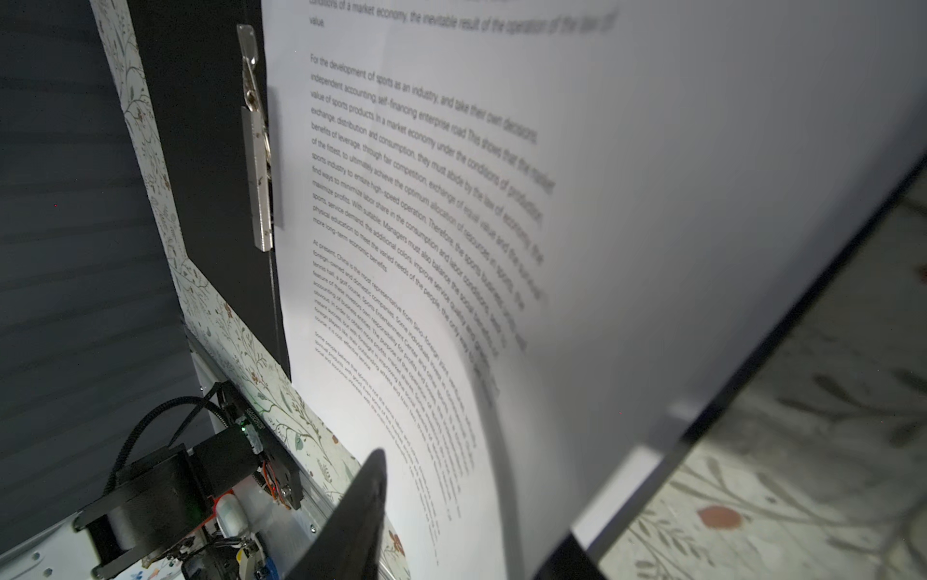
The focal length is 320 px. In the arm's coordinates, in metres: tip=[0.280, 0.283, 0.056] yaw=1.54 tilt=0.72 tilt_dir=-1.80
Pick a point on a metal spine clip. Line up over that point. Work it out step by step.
Metal spine clip: at (259, 166)
Where the gripper would land: (513, 395)
Gap right in the picture ≈ -0.163 m
Gap up in the picture ≈ 0.076 m
Picture right, in the arm's axes = (cos(yaw), sin(yaw)) = (cos(1.54), sin(1.54)) = (0.031, 1.000)
Picture up, in the arm's axes = (-sin(yaw), cos(yaw)) = (-1.000, 0.031)
Move = gap right * picture right + gap up * picture up = -0.163 * (0.031, 1.000) + 0.076 * (-1.000, 0.031) = (-0.081, -0.161) m
Goal = tip + move = (0.280, 0.283) + (-0.081, -0.161) = (0.199, 0.122) m
Length of the move = sqrt((-0.081)^2 + (-0.161)^2) = 0.180 m
Already lined up (within 0.02 m)? 0.180 >= 0.02, so no
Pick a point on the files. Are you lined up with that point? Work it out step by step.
Files: at (552, 252)
Where the gripper would land: (513, 395)
Gap right in the picture ≈ 0.010 m
Gap up in the picture ≈ 0.055 m
Picture right, in the arm's axes = (cos(yaw), sin(yaw)) = (cos(1.54), sin(1.54)) = (0.031, 1.000)
Picture up, in the arm's axes = (-sin(yaw), cos(yaw)) = (-1.000, 0.031)
Move = gap right * picture right + gap up * picture up = 0.010 * (0.031, 1.000) + 0.055 * (-1.000, 0.031) = (-0.055, 0.012) m
Goal = tip + move = (0.280, 0.283) + (-0.055, 0.012) = (0.225, 0.295) m
Length of the move = sqrt((-0.055)^2 + 0.012^2) = 0.056 m
Lined up (within 0.02 m)? 0.056 >= 0.02, so no
